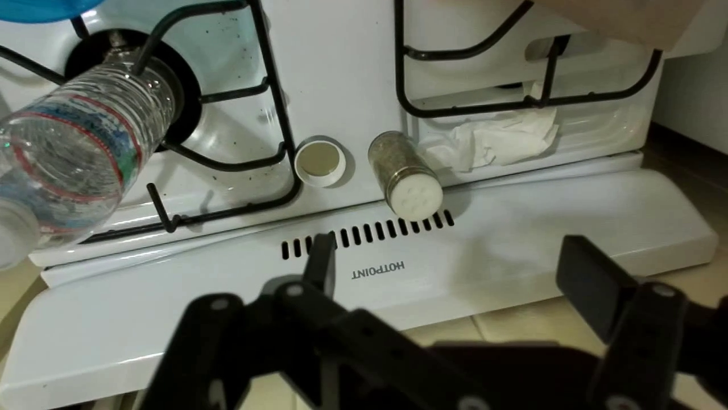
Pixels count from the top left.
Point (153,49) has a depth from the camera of 29 centimeters.
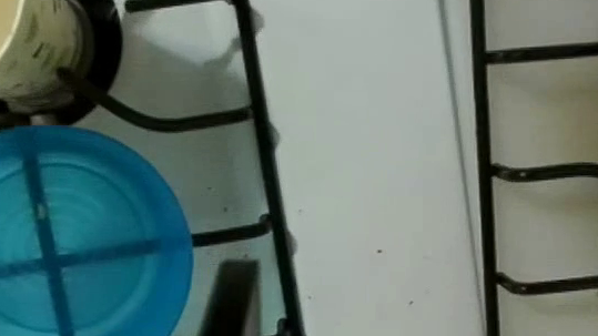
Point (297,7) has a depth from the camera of 42 centimeters.
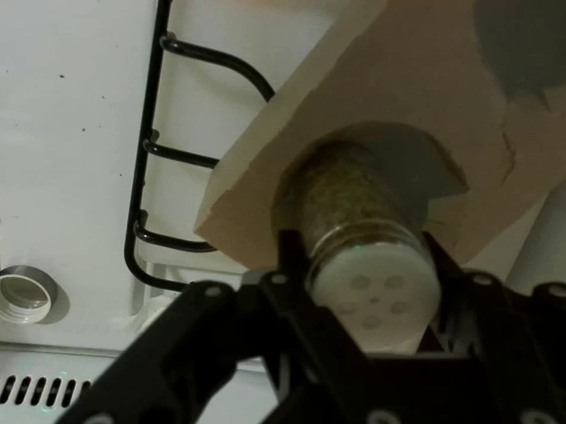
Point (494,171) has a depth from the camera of 19 centimeters.
